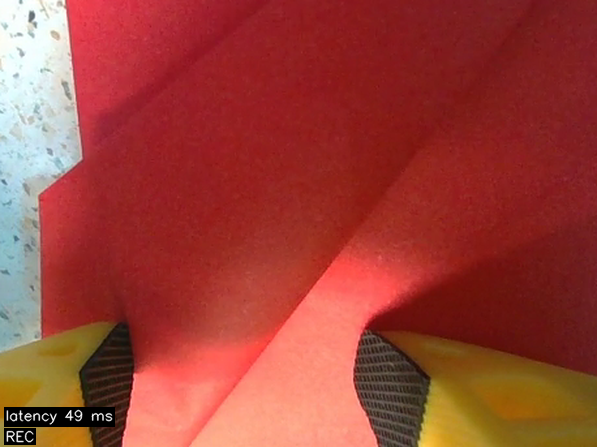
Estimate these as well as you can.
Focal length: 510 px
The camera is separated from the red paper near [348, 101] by 2.9 inches.
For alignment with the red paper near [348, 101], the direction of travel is right.
